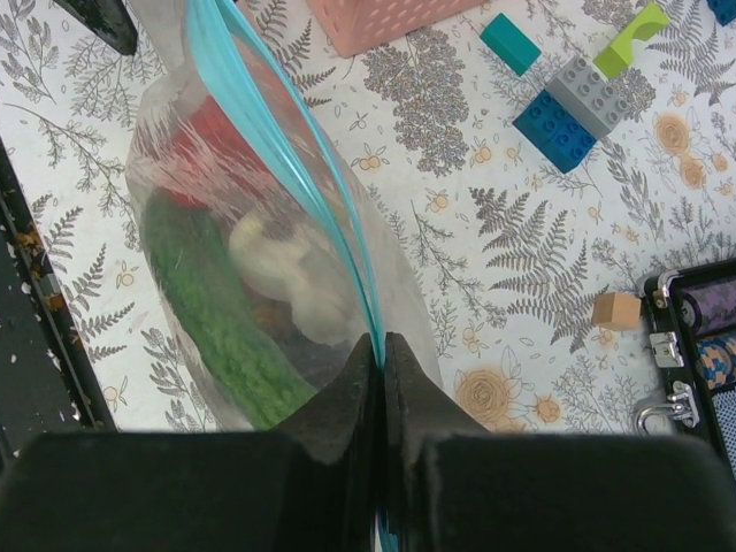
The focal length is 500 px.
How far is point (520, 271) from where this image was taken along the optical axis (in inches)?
15.64

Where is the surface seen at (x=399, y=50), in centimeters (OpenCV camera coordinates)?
(2.6, -18.5, 40.8)

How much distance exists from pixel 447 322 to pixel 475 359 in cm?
3.5

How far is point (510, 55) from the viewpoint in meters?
0.421

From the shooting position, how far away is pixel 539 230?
0.408m

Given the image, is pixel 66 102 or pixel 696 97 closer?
pixel 66 102

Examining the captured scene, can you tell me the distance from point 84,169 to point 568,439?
1.228 ft

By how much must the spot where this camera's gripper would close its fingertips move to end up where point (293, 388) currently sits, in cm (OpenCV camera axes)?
(-3.1, 2.0, 3.0)

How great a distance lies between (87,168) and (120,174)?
0.065ft

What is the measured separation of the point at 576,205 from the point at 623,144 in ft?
0.273

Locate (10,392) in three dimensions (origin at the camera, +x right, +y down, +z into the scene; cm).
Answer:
(-21.5, 7.1, 30.4)

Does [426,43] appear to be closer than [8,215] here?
No

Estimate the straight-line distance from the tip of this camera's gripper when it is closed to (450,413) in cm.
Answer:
6.5

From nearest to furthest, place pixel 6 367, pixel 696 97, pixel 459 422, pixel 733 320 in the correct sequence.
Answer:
pixel 459 422 < pixel 6 367 < pixel 733 320 < pixel 696 97

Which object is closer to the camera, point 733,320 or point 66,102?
point 66,102

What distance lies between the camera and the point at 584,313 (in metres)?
0.404

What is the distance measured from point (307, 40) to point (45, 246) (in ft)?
0.783

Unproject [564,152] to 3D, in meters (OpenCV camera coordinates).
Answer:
(0.162, -0.102, 0.404)

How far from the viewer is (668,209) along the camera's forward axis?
0.442 meters

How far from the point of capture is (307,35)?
39.1 cm

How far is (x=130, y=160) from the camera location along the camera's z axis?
30.8cm

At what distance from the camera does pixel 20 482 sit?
0.106 feet

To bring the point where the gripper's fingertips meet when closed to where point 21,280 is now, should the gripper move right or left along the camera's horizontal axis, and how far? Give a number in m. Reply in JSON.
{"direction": "left", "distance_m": 0.222}

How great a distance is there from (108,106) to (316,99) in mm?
145

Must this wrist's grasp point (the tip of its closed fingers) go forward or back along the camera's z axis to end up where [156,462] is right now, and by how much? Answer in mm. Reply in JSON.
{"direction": "back", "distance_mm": 116}

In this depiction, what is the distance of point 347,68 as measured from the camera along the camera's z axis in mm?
394

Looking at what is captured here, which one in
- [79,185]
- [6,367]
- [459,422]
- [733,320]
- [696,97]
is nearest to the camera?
[459,422]
